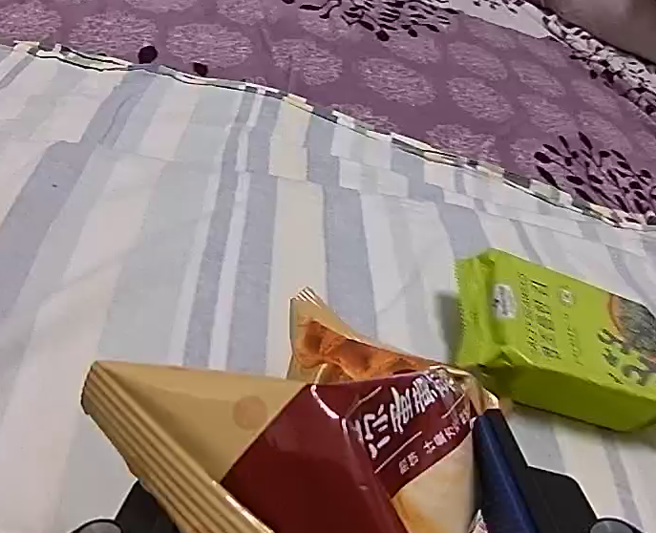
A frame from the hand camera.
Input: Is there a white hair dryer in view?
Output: No
